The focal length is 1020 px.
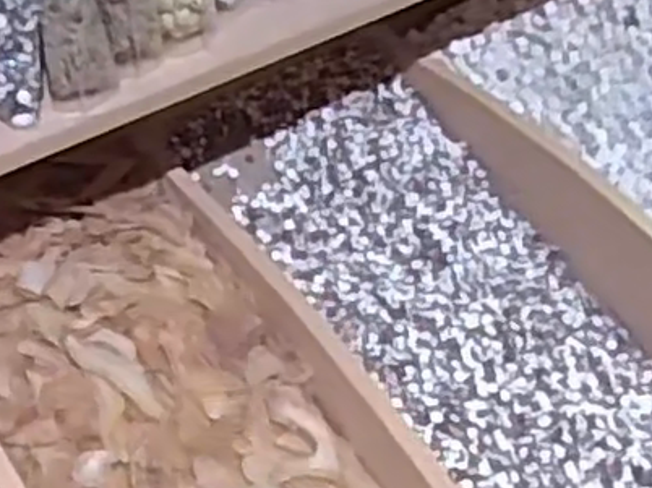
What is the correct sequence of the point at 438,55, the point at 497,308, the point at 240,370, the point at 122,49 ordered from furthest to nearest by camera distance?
the point at 438,55, the point at 497,308, the point at 240,370, the point at 122,49

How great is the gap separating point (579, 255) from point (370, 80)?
246mm

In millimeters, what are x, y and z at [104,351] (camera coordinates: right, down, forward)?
(-164, 79, 743)

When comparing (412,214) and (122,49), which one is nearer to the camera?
(122,49)

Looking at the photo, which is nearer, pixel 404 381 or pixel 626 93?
pixel 404 381

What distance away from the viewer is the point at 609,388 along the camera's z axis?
31.40 inches

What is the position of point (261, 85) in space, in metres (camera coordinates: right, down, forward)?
(-0.060, -0.145, 0.944)

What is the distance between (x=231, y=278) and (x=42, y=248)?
0.147m

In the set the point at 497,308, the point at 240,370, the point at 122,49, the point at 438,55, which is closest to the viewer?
the point at 122,49

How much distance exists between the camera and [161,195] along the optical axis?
2.735 ft

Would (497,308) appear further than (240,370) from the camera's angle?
Yes

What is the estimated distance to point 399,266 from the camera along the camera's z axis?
83.1cm

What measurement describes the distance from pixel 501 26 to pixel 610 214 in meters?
0.235

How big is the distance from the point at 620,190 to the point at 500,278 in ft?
0.371

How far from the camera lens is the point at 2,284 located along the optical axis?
2.454ft

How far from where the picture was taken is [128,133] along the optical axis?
2.912 feet

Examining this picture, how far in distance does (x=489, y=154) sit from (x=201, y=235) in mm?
269

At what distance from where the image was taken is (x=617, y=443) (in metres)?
0.759

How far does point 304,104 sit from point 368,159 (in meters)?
0.091

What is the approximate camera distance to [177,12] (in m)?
0.683

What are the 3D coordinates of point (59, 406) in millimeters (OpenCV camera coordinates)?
(-192, 117, 716)

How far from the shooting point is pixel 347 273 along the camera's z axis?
0.840m

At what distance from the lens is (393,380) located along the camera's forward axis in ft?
2.605
